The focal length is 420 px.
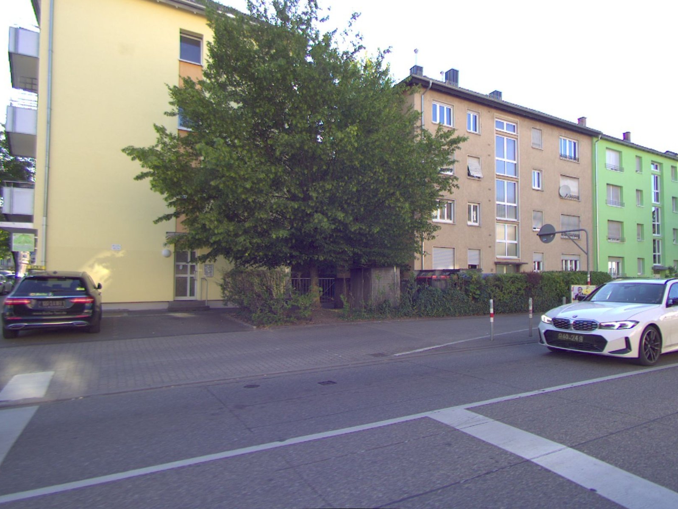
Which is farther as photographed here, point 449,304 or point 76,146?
point 76,146

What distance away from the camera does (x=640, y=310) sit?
702 centimetres

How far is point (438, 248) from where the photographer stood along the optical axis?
23970 millimetres

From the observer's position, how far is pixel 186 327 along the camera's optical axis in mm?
10691

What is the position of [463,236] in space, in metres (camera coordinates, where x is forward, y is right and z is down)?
(24.81, 7.47, -1.02)

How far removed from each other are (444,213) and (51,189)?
20.2 m

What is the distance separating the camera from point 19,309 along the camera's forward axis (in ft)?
11.9

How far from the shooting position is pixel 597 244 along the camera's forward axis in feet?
102

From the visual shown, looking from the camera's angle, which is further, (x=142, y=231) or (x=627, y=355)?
(x=142, y=231)

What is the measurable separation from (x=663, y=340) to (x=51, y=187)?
18.3 metres

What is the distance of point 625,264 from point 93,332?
36.9 meters

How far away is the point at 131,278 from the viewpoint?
1636 centimetres

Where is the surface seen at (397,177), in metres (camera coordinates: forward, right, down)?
(11.15, 1.58, -1.99)

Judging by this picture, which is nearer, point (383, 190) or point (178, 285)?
point (383, 190)

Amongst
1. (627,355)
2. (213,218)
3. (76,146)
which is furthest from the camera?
(76,146)

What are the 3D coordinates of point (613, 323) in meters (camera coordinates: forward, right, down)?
(7.03, 4.73, 1.15)

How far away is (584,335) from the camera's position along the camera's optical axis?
7.34 meters

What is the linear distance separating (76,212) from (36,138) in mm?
2720

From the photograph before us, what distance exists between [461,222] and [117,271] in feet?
59.4

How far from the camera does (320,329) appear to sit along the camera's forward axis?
34.8ft

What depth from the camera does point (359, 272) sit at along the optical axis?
1620 centimetres

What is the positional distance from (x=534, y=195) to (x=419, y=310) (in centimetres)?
1863

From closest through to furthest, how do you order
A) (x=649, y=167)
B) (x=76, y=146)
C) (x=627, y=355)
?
(x=627, y=355) < (x=76, y=146) < (x=649, y=167)
